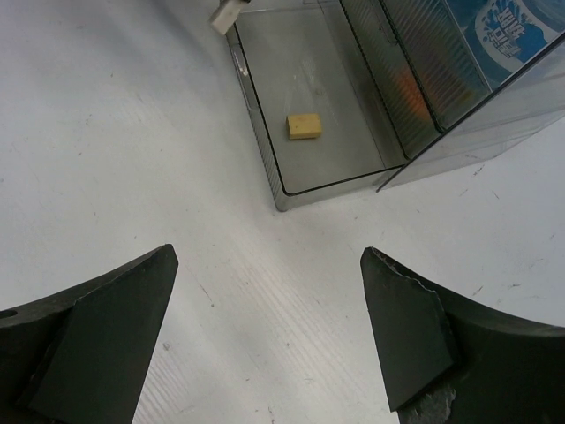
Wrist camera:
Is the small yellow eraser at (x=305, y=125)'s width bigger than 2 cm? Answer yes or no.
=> yes
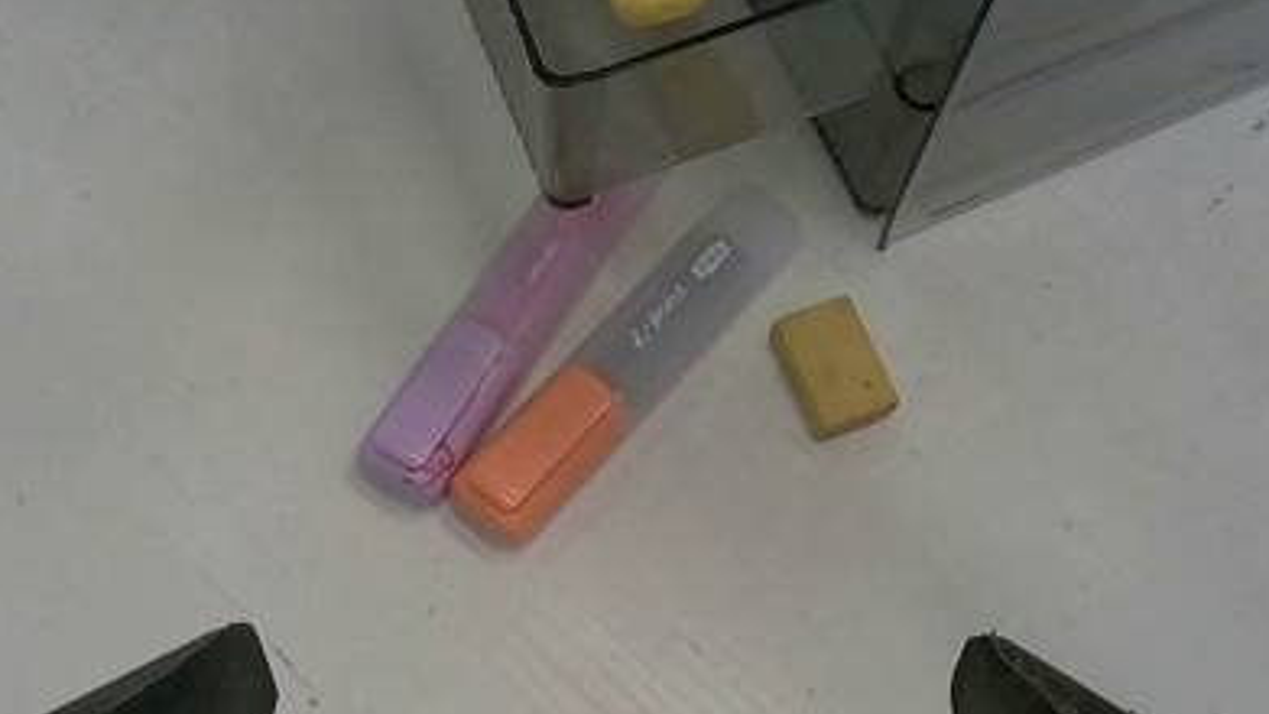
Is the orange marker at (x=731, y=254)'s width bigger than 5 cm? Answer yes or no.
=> no
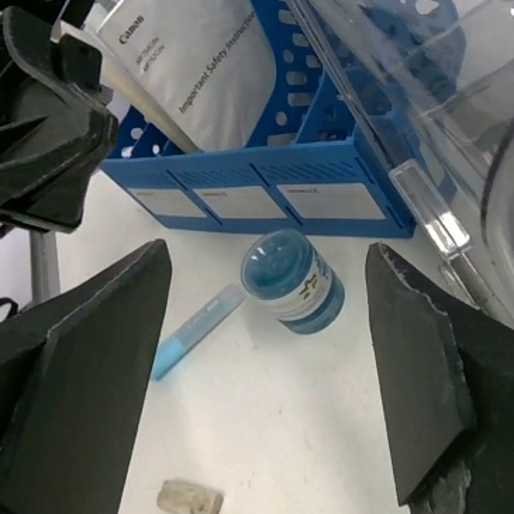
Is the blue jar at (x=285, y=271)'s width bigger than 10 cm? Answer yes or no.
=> no
